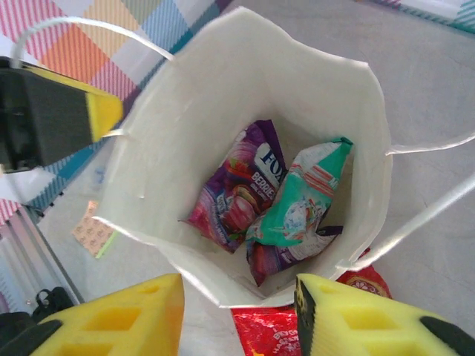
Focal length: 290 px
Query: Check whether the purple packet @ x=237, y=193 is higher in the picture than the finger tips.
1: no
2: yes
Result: 2
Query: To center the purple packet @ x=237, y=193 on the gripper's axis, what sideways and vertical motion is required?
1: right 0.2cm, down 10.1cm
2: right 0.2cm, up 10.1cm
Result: 1
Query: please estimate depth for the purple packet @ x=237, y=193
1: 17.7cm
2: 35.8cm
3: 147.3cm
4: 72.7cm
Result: 2
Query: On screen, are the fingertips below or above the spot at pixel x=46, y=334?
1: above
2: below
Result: 1
